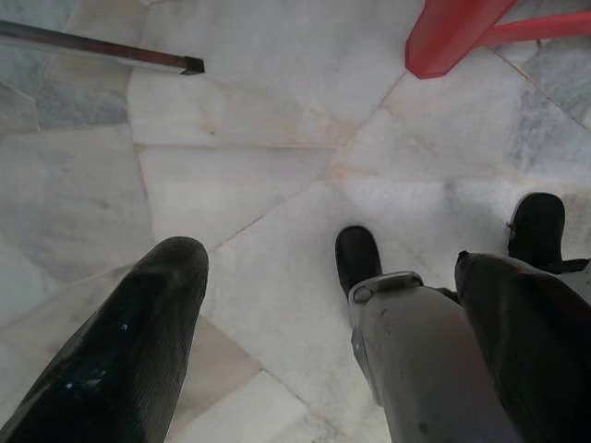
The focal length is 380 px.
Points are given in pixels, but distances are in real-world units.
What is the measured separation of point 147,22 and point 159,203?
30.1cm

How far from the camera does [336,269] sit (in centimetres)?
62.7

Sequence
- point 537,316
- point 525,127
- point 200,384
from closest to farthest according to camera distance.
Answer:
point 537,316, point 525,127, point 200,384

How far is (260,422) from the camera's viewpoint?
25.98 inches

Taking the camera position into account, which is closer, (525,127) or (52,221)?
(525,127)

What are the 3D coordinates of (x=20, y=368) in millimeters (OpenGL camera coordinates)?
(-521, -282, -698)

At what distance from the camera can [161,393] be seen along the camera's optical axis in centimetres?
7.1

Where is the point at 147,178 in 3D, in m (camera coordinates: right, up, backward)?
(-0.259, 0.070, -0.643)

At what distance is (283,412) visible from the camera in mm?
654

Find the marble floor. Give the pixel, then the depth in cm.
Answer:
(276,166), 62.2 cm

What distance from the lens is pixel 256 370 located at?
2.140 feet

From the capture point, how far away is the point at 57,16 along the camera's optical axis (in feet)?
2.057

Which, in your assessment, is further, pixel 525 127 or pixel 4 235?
pixel 4 235

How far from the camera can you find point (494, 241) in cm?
60.4

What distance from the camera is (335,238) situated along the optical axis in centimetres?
62.3

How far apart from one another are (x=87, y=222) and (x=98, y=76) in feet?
0.835

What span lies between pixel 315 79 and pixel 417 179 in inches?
9.13

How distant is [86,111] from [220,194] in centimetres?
27.5
